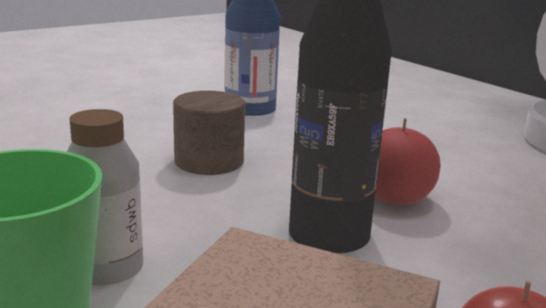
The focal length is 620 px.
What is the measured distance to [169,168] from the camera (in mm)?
551

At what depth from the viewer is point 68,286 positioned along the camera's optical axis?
312 millimetres

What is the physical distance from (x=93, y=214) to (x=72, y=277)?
0.033 metres

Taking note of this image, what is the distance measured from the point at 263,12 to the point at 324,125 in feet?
0.957

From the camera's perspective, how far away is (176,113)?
53.2cm

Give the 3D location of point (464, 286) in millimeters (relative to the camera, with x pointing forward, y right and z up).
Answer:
(398, 124, -85)

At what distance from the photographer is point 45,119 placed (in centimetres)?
65.1

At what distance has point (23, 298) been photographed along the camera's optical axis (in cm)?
29.9

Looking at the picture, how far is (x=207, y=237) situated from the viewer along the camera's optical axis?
1.454 ft

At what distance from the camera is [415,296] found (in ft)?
0.845

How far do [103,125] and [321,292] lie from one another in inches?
6.63

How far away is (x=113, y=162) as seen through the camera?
0.363 meters

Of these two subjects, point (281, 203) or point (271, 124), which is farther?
point (271, 124)

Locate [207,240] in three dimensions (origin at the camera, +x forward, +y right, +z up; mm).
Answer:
(439, -46, -60)

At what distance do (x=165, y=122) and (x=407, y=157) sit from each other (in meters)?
0.290

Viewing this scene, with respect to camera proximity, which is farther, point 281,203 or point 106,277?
point 281,203
